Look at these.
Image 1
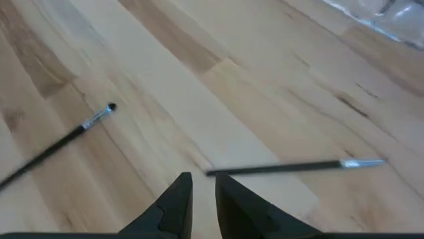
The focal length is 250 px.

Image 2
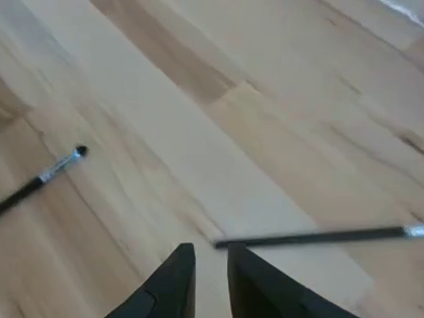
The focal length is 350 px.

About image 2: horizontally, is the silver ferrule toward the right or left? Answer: right
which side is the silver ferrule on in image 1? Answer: right
